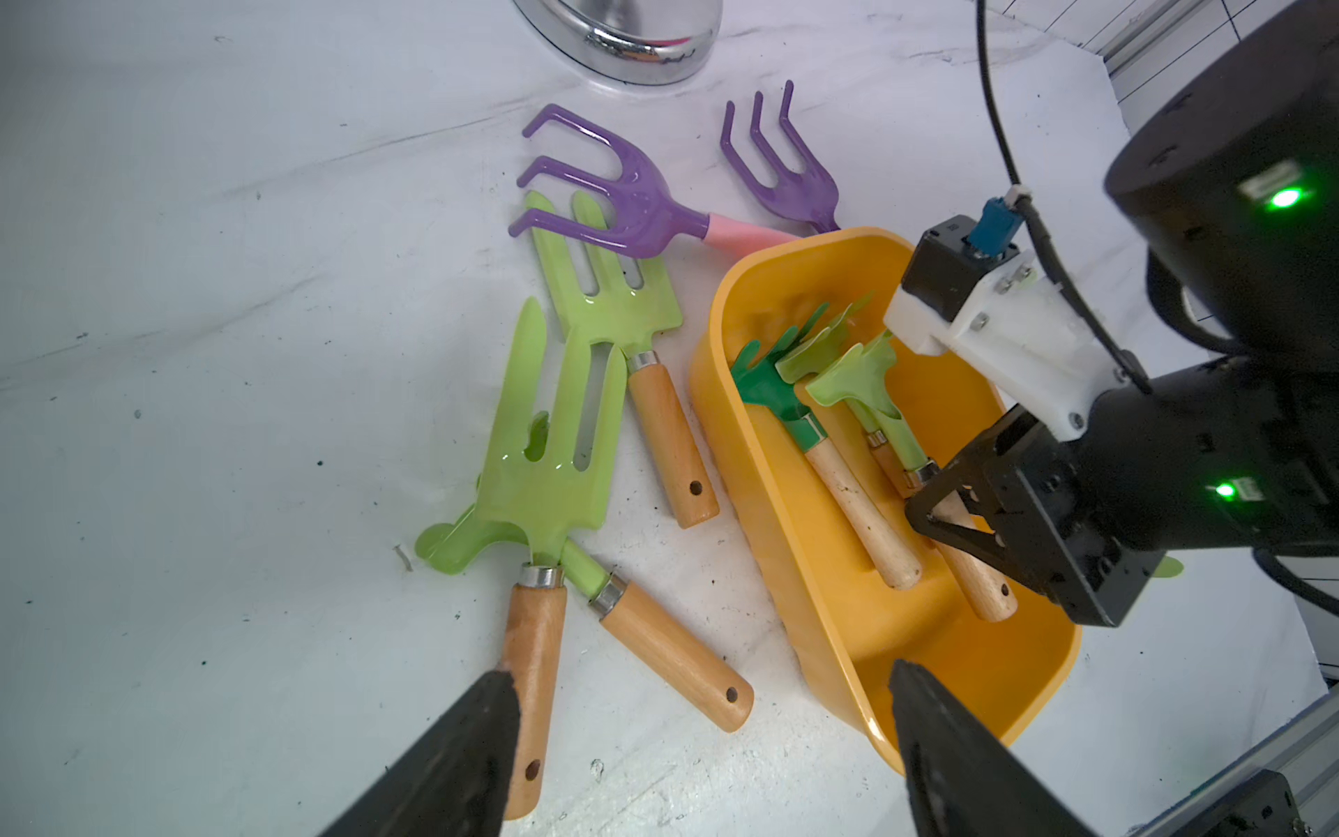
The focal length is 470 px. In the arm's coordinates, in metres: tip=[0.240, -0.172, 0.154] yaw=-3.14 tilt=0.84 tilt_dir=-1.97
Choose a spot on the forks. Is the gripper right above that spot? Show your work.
Forks: pixel (550, 436)
Going straight down, the gripper lands at: (572, 617)
Error right in the image: about -0.019 m
Error up in the image: about 0.076 m
Image right, in the arm's axes = (cos(yaw), sin(yaw)) = (cos(-3.14), sin(-3.14)) = (-1.000, -0.002)
Image up, in the arm's axes = (-sin(yaw), cos(yaw)) = (0.002, -1.000)
Move = error right * image right + error up * image up = -0.019 * (-1.000, -0.002) + 0.076 * (0.002, -1.000) = (0.019, -0.076) m
Goal = tip + move = (0.240, -0.172) + (0.019, -0.076) = (0.259, -0.248) m
Distance to move = sqrt(0.019^2 + (-0.076)^2) = 0.078 m
Lined up (within 0.02 m)? 0.078 >= 0.02, so no
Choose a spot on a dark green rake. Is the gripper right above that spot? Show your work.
Dark green rake: pixel (767, 384)
Going straight down, the gripper lands at: (572, 617)
Error right in the image: about 0.101 m
Error up in the image: about 0.118 m
Image right, in the arm's axes = (cos(yaw), sin(yaw)) = (cos(-3.14), sin(-3.14)) = (-1.000, -0.002)
Image up, in the arm's axes = (-sin(yaw), cos(yaw)) = (0.002, -1.000)
Move = error right * image right + error up * image up = 0.101 * (-1.000, -0.002) + 0.118 * (0.002, -1.000) = (-0.101, -0.118) m
Goal = tip + move = (0.240, -0.172) + (-0.101, -0.118) = (0.139, -0.290) m
Distance to move = sqrt((-0.101)^2 + (-0.118)^2) = 0.155 m
Lined up (within 0.02 m)? 0.155 >= 0.02, so no
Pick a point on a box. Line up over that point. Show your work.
Box: pixel (791, 573)
Going straight down, the gripper lands at: (572, 617)
Error right in the image: about 0.086 m
Error up in the image: about 0.019 m
Image right, in the arm's axes = (cos(yaw), sin(yaw)) = (cos(-3.14), sin(-3.14)) = (-1.000, -0.002)
Image up, in the arm's axes = (-sin(yaw), cos(yaw)) = (0.002, -1.000)
Move = error right * image right + error up * image up = 0.086 * (-1.000, -0.002) + 0.019 * (0.002, -1.000) = (-0.086, -0.019) m
Goal = tip + move = (0.240, -0.172) + (-0.086, -0.019) = (0.154, -0.191) m
Distance to move = sqrt((-0.086)^2 + (-0.019)^2) = 0.088 m
Lined up to begin with (within 0.02 m)? 0.088 >= 0.02, so no
